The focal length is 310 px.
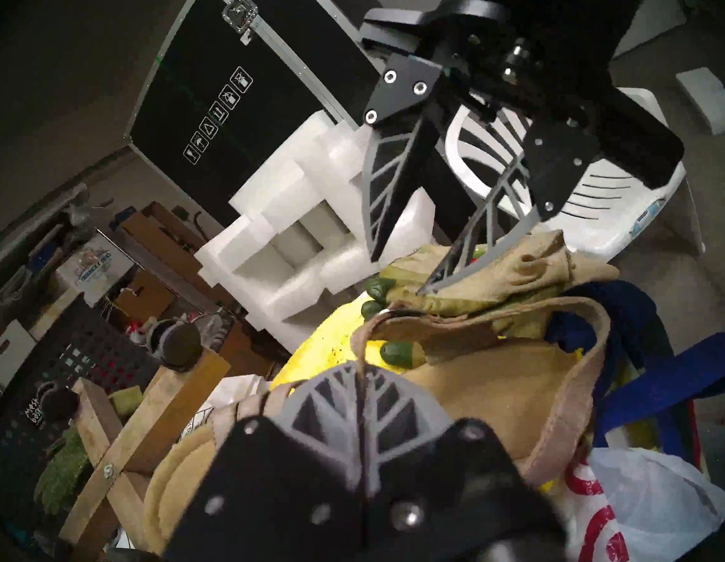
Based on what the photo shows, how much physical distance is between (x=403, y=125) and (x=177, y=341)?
10.60 inches

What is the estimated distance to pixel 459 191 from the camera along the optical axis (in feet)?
3.48

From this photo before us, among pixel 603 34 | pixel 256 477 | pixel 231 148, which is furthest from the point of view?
pixel 231 148

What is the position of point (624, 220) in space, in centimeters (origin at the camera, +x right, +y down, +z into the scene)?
(65.8, -15.2, 67.8)

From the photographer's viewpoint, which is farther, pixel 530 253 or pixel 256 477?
pixel 530 253

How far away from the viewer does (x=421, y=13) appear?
113 mm

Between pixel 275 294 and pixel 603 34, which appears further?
pixel 275 294

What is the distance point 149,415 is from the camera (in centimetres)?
27.7

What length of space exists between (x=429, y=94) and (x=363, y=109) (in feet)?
3.15

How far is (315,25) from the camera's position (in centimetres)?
80.7

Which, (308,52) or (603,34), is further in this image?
(308,52)

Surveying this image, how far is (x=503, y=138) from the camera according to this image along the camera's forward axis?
0.99 m

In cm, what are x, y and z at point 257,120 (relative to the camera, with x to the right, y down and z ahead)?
(-37.6, -57.7, 104.3)

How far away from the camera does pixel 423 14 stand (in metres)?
0.11

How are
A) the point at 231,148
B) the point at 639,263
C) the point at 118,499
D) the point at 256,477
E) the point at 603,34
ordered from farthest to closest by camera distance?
1. the point at 231,148
2. the point at 639,263
3. the point at 118,499
4. the point at 603,34
5. the point at 256,477

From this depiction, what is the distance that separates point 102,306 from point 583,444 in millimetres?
2289

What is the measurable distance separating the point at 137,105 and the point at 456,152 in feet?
4.15

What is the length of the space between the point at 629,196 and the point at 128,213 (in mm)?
3108

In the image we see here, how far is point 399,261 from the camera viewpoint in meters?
0.31

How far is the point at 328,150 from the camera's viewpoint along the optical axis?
0.76m

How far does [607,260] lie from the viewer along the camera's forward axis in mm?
680

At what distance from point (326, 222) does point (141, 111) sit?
3.024 ft

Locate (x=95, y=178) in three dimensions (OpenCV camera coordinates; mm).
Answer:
(-2215, -859, 2175)
